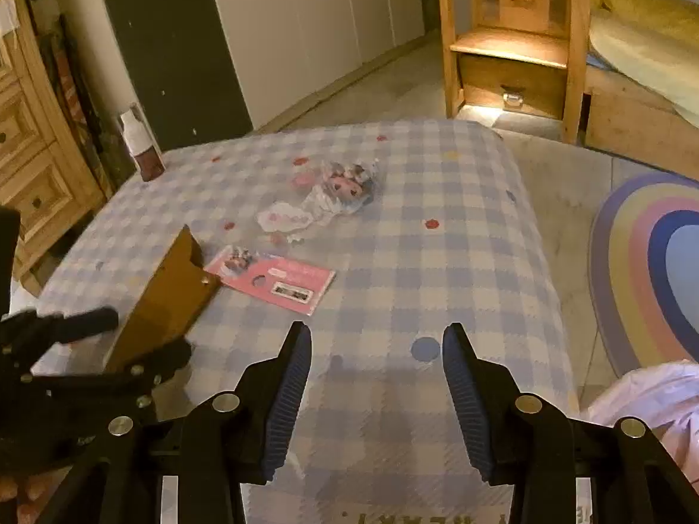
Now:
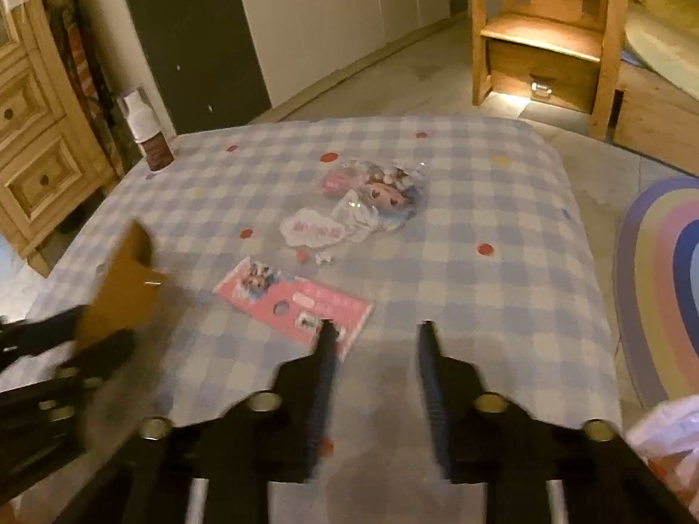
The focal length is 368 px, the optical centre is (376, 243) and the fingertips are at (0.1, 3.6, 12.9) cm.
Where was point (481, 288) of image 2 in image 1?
[428, 254]
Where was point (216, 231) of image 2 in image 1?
[203, 226]
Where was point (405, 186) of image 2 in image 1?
[363, 178]
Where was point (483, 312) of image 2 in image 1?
[429, 273]
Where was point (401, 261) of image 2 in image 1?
[360, 237]
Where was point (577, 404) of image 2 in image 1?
[518, 350]
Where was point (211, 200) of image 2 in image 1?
[198, 202]
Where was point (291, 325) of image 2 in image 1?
[267, 292]
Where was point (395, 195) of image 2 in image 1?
[354, 187]
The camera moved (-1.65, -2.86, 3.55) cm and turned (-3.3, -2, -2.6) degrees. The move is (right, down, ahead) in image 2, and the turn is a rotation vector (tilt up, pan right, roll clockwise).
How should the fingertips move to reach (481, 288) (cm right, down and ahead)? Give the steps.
Match in image 1: (428, 254)
Lens distortion: small
Without the rotation = (428, 254) rotated by (3.3, 2, 2.6) degrees = (441, 235)
Parallax in y = 235 - 288 = -53 px
Pixels from centre = 235 - 243 = -8 px
Depth = (focal length * move down - pixels from centre * move ahead) / parallax = (368 * (-2.86) - (-8) * 3.55) / (-53) = (-1052.48 - (-28.4)) / (-53) = -1024.08 / (-53) = 19.3 cm
Right of the camera ≈ 5.7 cm
Down from the camera ≈ 2.4 cm
Offset = (right, down, depth) - fingertips = (5.7, 2.4, 19.3) - (0.1, 3.6, 12.9) = (5.6, -1.2, 6.4) cm
Between the fingers? no
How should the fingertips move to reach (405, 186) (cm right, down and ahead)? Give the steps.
Match in image 1: (363, 178)
Lens distortion: small
Without the rotation = (363, 178) rotated by (3.3, 2, 2.6) degrees = (379, 156)
Parallax in y = 156 - 186 = -30 px
Pixels from centre = 156 - 243 = -87 px
Depth = (focal length * move down - pixels from centre * move ahead) / parallax = (368 * (-2.86) - (-87) * 3.55) / (-30) = (-1052.48 - (-308.85)) / (-30) = -743.63 / (-30) = 24.8 cm
Right of the camera = (x - centre x) * depth / focal length = (405 - 376) * 24.8 / 368 = 2.0 cm
Down from the camera = (y - centre y) * depth / focal length = (186 - 243) * 24.8 / 368 = -3.8 cm
Offset = (right, down, depth) - fingertips = (2.0, -3.8, 24.8) - (0.1, 3.6, 12.9) = (1.9, -7.4, 11.9) cm
Between the fingers? no
